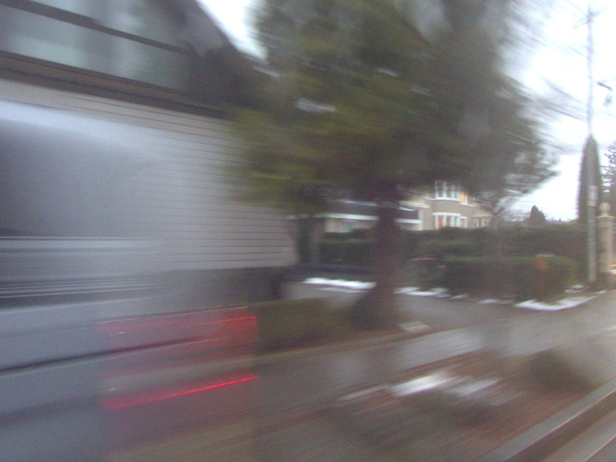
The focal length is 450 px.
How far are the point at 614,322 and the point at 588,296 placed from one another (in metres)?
3.79

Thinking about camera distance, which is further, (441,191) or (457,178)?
(441,191)

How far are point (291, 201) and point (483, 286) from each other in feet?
23.7

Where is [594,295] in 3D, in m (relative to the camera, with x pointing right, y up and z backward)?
(7.52, -1.64, -11.10)

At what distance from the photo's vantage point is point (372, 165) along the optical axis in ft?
17.2

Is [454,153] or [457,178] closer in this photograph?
[454,153]

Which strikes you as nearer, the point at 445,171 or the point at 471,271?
the point at 445,171

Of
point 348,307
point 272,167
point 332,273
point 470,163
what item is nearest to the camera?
point 470,163

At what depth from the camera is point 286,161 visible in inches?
214

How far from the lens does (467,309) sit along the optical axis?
9.01 m

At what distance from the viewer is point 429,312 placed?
8424 millimetres

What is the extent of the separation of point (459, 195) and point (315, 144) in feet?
6.72

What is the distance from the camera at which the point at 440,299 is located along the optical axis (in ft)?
35.8

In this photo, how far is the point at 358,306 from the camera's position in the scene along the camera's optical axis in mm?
6669

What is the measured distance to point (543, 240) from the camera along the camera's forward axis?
1416 cm

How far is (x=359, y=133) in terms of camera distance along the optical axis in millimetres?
4864

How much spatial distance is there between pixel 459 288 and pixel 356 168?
24.0 ft

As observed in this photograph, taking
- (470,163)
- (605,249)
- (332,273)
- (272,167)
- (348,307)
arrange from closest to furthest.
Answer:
(470,163)
(272,167)
(348,307)
(605,249)
(332,273)

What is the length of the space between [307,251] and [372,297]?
1368 cm

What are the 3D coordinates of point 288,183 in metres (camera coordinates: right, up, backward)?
(-0.22, 0.55, -5.48)

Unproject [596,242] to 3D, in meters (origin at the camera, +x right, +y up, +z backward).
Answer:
(8.67, -0.33, -12.74)

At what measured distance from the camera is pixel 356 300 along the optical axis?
6.92m

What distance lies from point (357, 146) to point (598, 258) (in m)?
11.7
